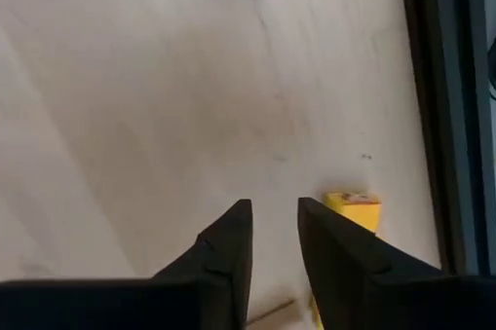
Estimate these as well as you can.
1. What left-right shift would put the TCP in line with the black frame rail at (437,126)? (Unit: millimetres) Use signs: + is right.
80
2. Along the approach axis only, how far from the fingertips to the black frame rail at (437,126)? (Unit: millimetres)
46
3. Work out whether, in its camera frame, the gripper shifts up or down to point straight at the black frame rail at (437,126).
up
